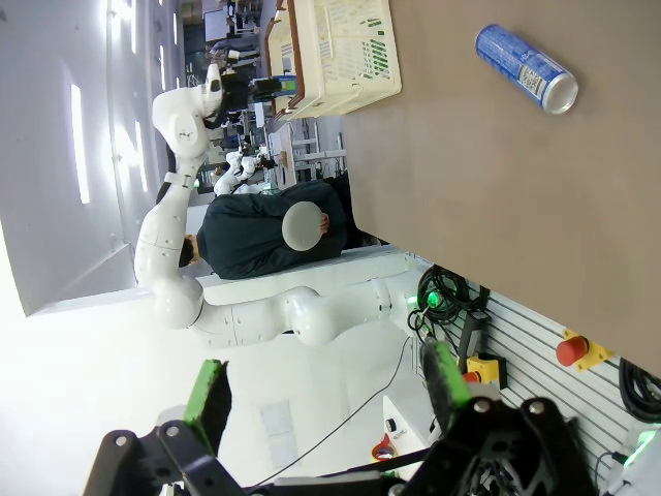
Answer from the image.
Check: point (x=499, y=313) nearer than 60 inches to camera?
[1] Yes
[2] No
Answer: [1] Yes
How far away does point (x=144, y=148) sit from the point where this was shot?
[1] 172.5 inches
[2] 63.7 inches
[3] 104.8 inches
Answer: [1] 172.5 inches
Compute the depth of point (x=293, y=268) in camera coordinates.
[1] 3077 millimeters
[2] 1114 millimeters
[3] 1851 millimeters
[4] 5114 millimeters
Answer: [3] 1851 millimeters
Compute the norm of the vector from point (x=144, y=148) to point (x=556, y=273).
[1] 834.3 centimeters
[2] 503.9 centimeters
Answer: [2] 503.9 centimeters
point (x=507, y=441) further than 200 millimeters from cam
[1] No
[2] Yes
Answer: [1] No
